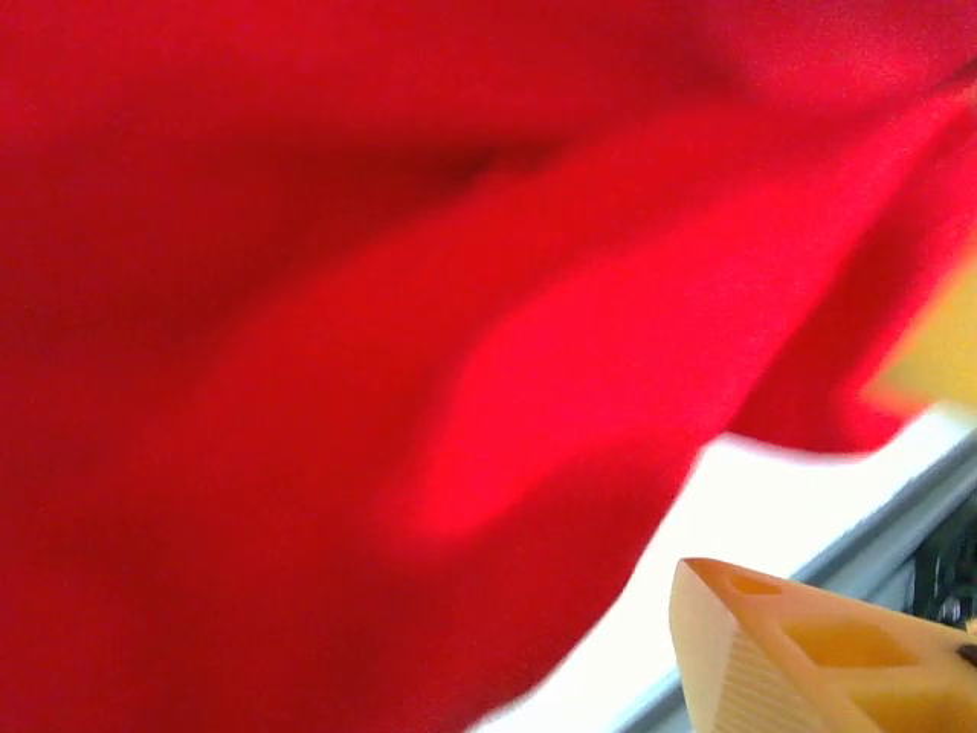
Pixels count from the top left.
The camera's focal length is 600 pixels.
Input: How far ahead of the fingertips, in the direction they point, is the red cloth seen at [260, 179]? Roughly is fine.
Output: 23 millimetres
Input: Tell me how to nudge the arm so it's aiming right at the red cloth. Roughly is fine.
Output: 36 millimetres to the left and 58 millimetres up
